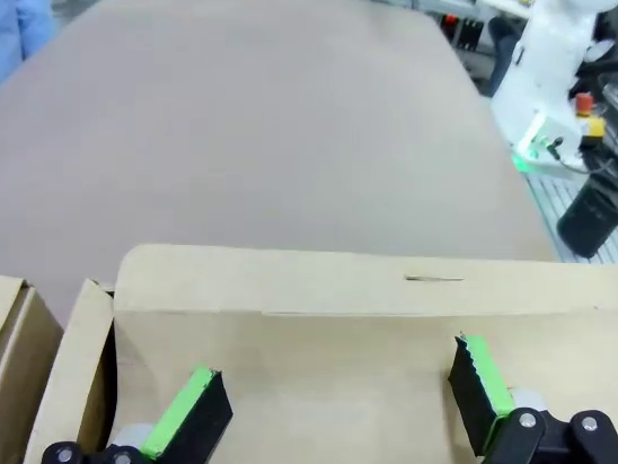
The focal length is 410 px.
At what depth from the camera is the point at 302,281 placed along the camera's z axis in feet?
0.506

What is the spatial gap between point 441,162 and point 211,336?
29.0 cm

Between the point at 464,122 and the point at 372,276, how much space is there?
32.1 centimetres

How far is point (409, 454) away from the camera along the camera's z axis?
4.48 inches

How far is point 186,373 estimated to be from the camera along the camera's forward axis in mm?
126

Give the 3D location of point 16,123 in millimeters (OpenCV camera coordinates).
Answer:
(-292, -112, 326)

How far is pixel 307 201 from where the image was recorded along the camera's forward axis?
29.8 cm

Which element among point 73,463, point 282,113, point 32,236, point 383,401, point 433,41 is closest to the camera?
point 73,463

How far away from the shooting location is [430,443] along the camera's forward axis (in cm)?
11.7

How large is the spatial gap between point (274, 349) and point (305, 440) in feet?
0.105

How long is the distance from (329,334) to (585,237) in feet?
1.788

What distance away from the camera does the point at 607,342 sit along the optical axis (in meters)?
0.145

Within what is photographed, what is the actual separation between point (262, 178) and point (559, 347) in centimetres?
23.3

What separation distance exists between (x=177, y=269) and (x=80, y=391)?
6.1cm

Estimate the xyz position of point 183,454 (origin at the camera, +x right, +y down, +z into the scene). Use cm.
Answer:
(-3.3, 5.7, 9.1)

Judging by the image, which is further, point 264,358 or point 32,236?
point 32,236

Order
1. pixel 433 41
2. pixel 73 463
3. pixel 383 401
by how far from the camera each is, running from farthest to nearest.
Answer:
1. pixel 433 41
2. pixel 383 401
3. pixel 73 463

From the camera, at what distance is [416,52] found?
53.2cm

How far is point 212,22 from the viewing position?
51.7 centimetres

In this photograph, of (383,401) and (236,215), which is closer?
(383,401)

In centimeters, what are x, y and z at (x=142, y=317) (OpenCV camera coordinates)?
(-5.8, 2.9, 13.3)

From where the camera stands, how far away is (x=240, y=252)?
0.539 feet

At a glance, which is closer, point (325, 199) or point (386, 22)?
point (325, 199)
